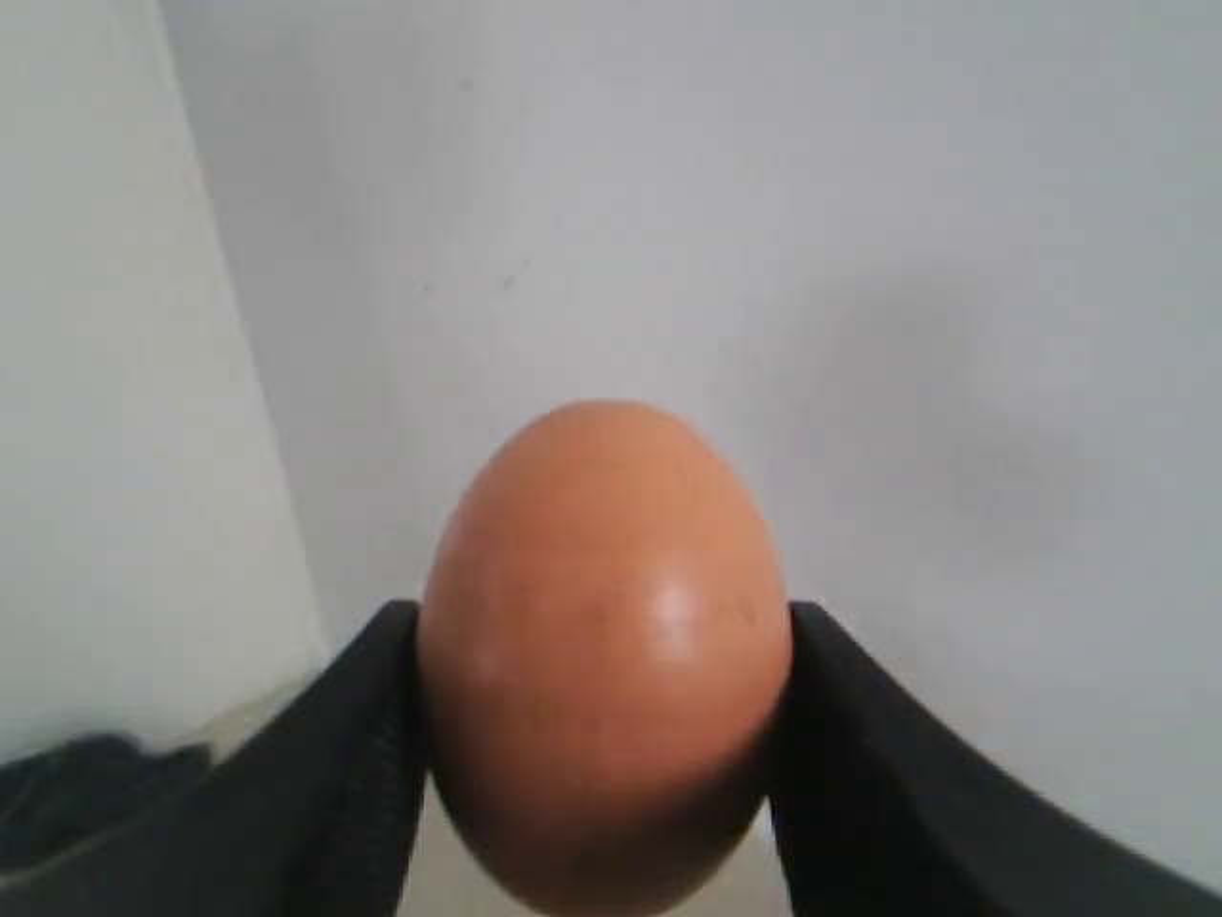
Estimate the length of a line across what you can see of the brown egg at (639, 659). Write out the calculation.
Real size ≈ 4.0 cm
Endpoints: (419, 659), (789, 659)
Apparent size = 789 - 419 = 370 px
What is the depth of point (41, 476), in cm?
80.4
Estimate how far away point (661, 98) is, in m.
0.530
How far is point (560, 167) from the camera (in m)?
0.594
